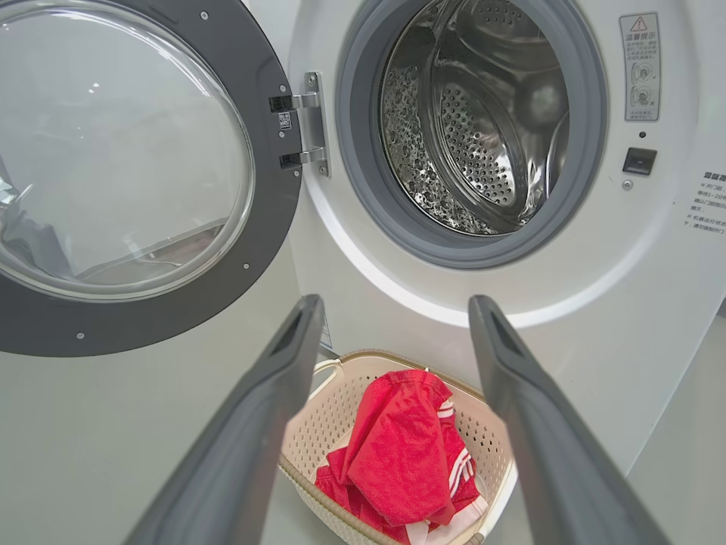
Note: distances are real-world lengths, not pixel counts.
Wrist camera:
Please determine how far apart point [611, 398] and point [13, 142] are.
About 25.0 inches
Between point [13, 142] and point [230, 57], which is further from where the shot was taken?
Point [230, 57]
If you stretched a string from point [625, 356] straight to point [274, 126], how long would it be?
About 19.5 inches
